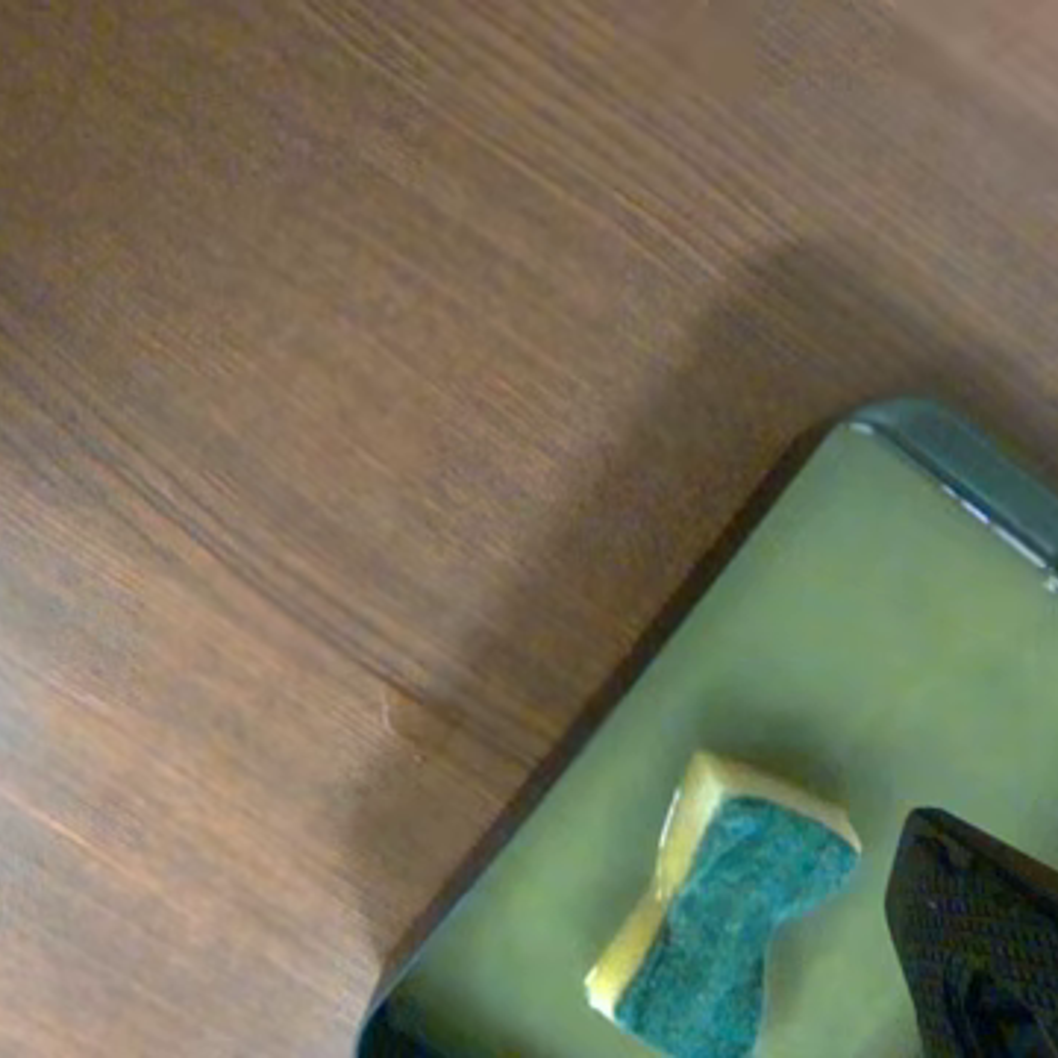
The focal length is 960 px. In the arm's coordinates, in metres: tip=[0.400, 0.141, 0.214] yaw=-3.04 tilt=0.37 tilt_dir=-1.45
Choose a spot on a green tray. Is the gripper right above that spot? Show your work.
Green tray: pixel (427, 956)
Going straight down, the gripper lands at: (431, 572)
Offset right in the image: about -0.001 m
Offset up in the image: about -0.134 m
Image right, in the arm's axes = (cos(yaw), sin(yaw)) = (cos(-3.04), sin(-3.04)) = (-0.995, -0.101)
Image up, in the arm's axes = (-sin(yaw), cos(yaw)) = (0.101, -0.995)
Move = offset right * image right + offset up * image up = -0.001 * (-0.995, -0.101) + (-0.134) * (0.101, -0.995) = (-0.013, 0.133) m
Goal = tip + move = (0.400, 0.141) + (-0.013, 0.133) = (0.387, 0.274) m
Distance to move = sqrt((-0.013)^2 + 0.133^2) = 0.134 m
Lined up (within 0.02 m)? 0.134 >= 0.02, so no
